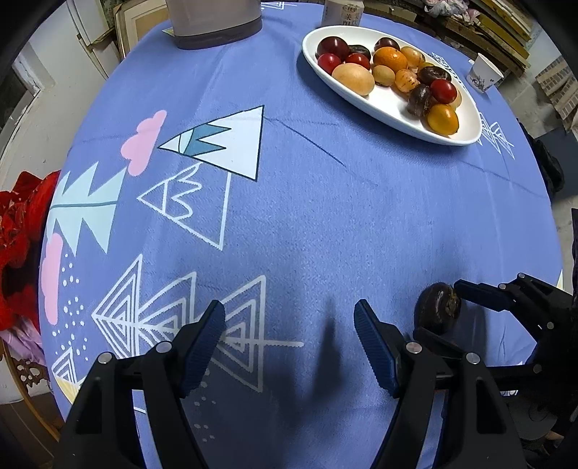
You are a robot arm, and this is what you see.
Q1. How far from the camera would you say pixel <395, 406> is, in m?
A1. about 0.138 m

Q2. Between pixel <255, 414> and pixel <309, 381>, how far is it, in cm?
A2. about 5.1 cm

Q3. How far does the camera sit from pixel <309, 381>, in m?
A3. about 0.142 m

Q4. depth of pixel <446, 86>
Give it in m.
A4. about 0.145 m

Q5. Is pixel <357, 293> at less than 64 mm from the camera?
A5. no

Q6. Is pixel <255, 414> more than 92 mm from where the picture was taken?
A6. yes

